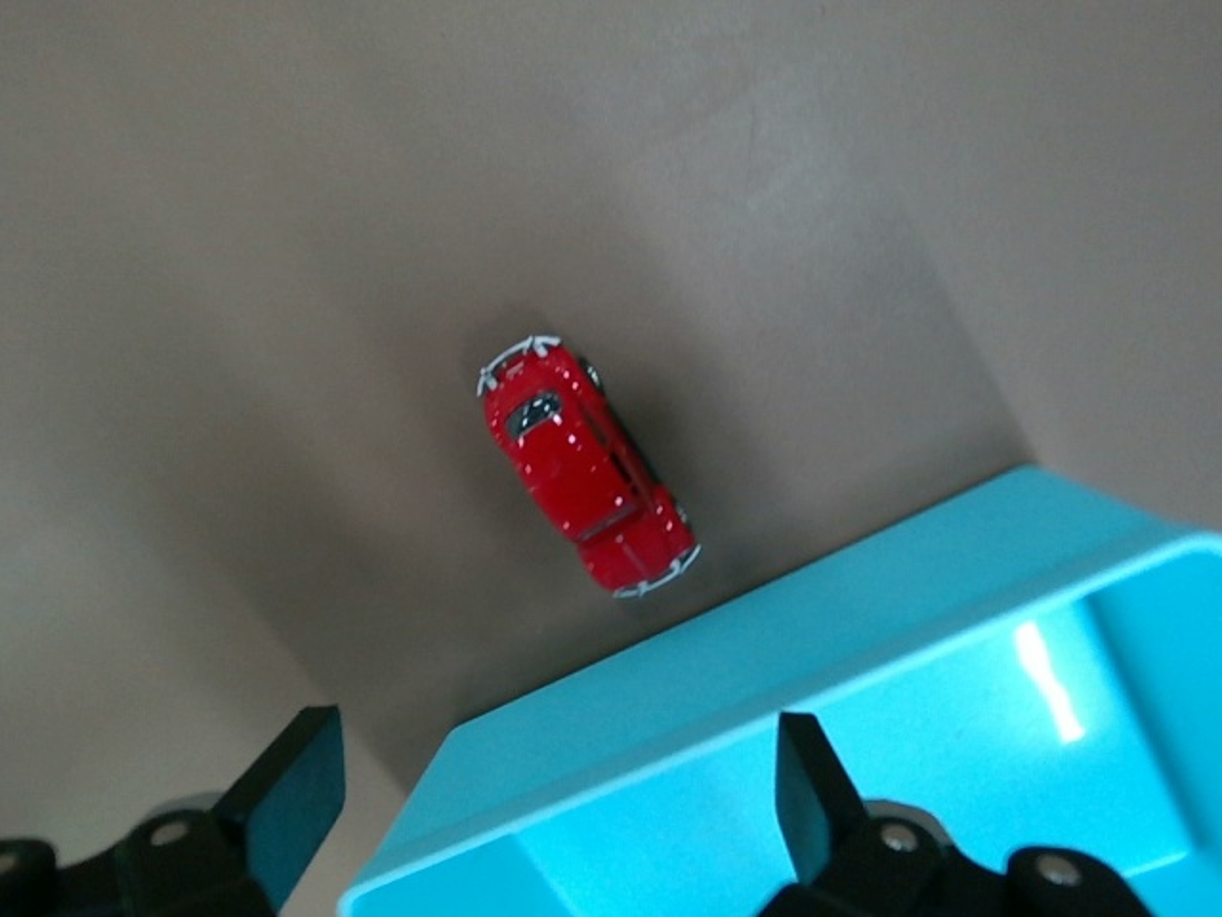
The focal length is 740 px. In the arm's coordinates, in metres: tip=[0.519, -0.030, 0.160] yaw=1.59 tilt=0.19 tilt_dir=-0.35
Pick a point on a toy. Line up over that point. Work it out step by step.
Toy: at (579, 463)
Going straight down, the gripper lands at: (606, 522)
Offset right in the picture ≈ -0.010 m
Offset up in the picture ≈ 0.023 m
Picture right, in the arm's axes = (cos(yaw), sin(yaw)) = (cos(1.59), sin(1.59)) = (-0.019, 1.000)
Picture up, in the arm's axes = (-sin(yaw), cos(yaw)) = (-1.000, -0.019)
Move = offset right · picture right + offset up · picture up = -0.010 · (-0.019, 1.000) + 0.023 · (-1.000, -0.019) = (-0.023, -0.010) m
Target = tip + move = (0.519, -0.030) + (-0.023, -0.010) = (0.496, -0.040) m
Length of the move = √((-0.023)² + (-0.010)²) = 0.025 m
Lined up before moving (within 0.02 m)? 0.025 ≥ 0.02, so no
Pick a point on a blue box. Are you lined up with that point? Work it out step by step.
Blue box: at (1003, 658)
Going straight down, the gripper lands at: (606, 522)
Offset right in the picture ≈ 0.175 m
Offset up in the picture ≈ -0.075 m
Picture right, in the arm's axes = (cos(yaw), sin(yaw)) = (cos(1.59), sin(1.59)) = (-0.019, 1.000)
Picture up, in the arm's axes = (-sin(yaw), cos(yaw)) = (-1.000, -0.019)
Move = offset right · picture right + offset up · picture up = 0.175 · (-0.019, 1.000) + (-0.075) · (-1.000, -0.019) = (0.072, 0.176) m
Target = tip + move = (0.519, -0.030) + (0.072, 0.176) = (0.591, 0.146) m
Length of the move = √(0.072² + 0.176²) = 0.190 m
Lined up (within 0.02 m)? 0.190 ≥ 0.02, so no
